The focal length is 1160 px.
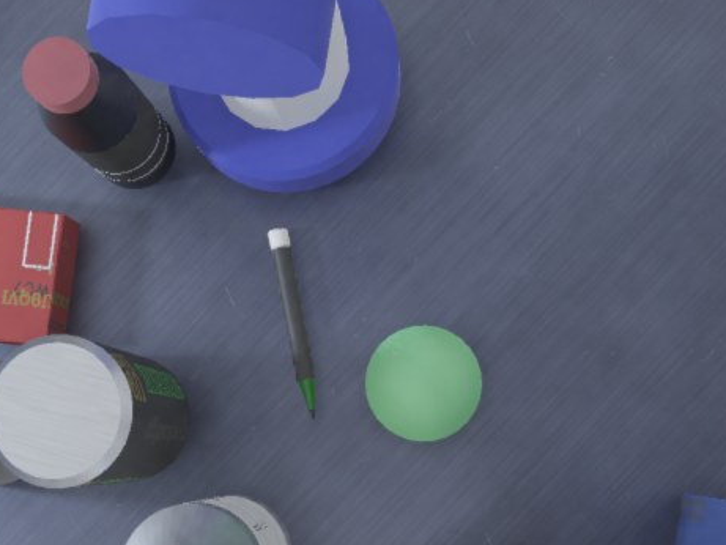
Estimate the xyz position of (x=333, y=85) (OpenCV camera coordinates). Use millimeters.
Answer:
(-15, -89, 566)

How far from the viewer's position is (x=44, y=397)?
1.596 ft

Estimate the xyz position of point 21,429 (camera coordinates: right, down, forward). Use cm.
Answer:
(-14.5, 6.6, 48.5)

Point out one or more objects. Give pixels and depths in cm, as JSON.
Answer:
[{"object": "can", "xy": [84, 413], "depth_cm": 48.4}]

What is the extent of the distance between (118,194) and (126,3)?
23.0 centimetres

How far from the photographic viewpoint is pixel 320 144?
23.02 inches

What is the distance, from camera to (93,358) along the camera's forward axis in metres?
0.488

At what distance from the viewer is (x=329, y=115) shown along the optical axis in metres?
0.587

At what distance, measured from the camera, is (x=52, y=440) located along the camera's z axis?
48.3 cm

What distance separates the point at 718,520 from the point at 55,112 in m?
0.337

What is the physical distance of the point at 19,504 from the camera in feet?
1.977

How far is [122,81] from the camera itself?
1.749 feet

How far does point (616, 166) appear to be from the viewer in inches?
23.94
